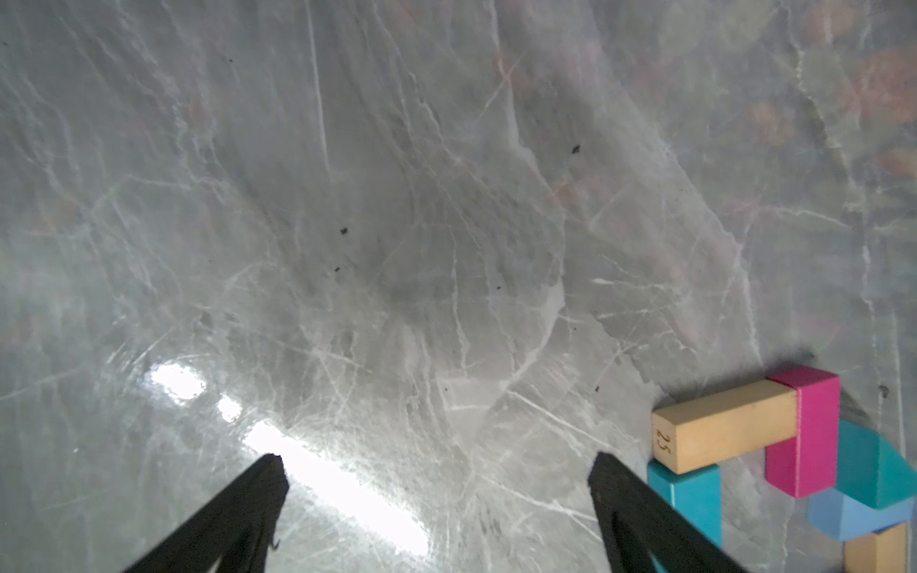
**hey which is nearer the gripper tips, the tan block located at <711, 428> or the magenta block located at <800, 460>?**
My pick is the tan block.

